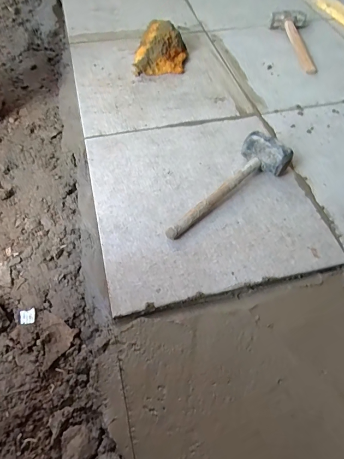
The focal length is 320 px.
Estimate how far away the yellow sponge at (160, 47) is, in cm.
83.3
